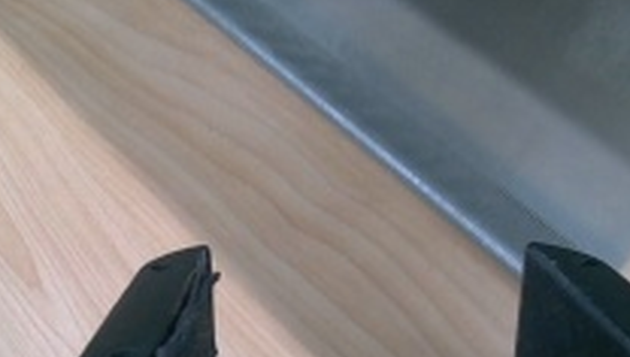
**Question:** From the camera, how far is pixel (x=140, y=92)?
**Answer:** From where the picture was taken, pixel (x=140, y=92) is about 13.8 in away.

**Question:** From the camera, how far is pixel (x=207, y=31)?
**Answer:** From where the picture was taken, pixel (x=207, y=31) is about 14.5 in away.

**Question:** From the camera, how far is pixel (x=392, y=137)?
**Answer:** From where the picture was taken, pixel (x=392, y=137) is about 12.4 in away.

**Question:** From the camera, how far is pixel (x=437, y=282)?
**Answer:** From where the picture was taken, pixel (x=437, y=282) is about 11.2 in away.

